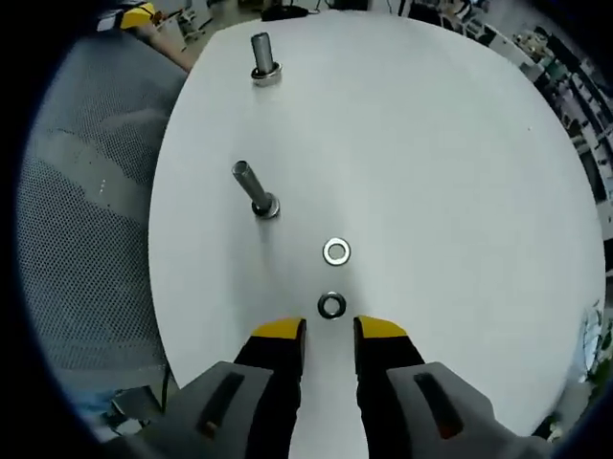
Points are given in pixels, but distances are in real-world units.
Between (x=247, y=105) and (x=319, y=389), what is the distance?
10.96 inches

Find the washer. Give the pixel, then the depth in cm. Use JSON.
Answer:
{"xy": [336, 252], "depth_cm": 14.5}

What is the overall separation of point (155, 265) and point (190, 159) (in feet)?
0.36

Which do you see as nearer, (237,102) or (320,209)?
(320,209)

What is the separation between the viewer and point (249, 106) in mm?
182

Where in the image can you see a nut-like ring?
[330, 306]

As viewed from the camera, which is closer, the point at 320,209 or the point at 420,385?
the point at 420,385

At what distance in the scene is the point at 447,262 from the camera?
0.14m

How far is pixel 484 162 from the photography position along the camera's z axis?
168 millimetres

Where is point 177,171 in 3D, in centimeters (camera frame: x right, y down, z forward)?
(-14.5, -5.9, 16.3)

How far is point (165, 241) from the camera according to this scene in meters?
0.15

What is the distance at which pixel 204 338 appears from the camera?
12.7 centimetres

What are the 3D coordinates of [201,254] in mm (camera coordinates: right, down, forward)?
(-96, 21, 144)

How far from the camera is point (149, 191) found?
176mm

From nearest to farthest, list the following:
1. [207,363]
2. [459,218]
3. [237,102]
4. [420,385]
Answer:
1. [420,385]
2. [207,363]
3. [459,218]
4. [237,102]

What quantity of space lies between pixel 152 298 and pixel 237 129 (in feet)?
0.61

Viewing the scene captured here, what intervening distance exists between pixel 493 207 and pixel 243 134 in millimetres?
268

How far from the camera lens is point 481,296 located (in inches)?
5.28

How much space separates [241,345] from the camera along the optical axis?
0.418ft
